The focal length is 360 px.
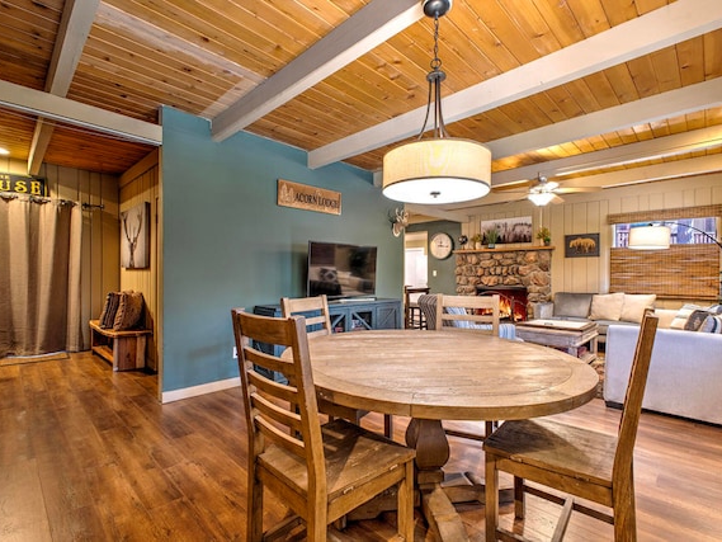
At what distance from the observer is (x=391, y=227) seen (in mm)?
5329

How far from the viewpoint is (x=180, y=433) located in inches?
99.8

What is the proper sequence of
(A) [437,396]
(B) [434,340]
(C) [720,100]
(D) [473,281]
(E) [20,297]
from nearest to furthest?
1. (A) [437,396]
2. (B) [434,340]
3. (C) [720,100]
4. (E) [20,297]
5. (D) [473,281]

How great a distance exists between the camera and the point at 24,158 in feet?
15.3

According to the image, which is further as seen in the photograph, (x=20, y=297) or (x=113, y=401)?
(x=20, y=297)

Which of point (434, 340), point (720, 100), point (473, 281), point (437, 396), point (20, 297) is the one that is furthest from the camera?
point (473, 281)

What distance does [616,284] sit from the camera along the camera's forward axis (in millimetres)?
5611

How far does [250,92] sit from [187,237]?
1.38 metres

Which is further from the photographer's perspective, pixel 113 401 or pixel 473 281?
pixel 473 281

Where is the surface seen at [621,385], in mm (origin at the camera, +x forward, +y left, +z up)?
(2948, -2143, -939)

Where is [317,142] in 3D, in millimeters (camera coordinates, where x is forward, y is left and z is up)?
(3981, 470, 1406)

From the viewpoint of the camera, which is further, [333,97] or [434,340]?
[333,97]

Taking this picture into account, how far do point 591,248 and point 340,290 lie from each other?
14.3ft

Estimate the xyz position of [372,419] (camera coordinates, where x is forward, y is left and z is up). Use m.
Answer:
(2.75, -0.09, -1.13)

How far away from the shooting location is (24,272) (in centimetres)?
453

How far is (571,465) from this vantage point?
1196mm

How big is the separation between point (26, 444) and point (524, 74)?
159 inches

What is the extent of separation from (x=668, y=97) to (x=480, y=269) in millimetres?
4374

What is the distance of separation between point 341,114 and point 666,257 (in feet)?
17.0

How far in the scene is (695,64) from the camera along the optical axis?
2.44m

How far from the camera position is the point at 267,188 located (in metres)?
3.87

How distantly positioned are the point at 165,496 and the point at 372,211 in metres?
3.94

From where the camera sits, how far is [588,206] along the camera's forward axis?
590cm
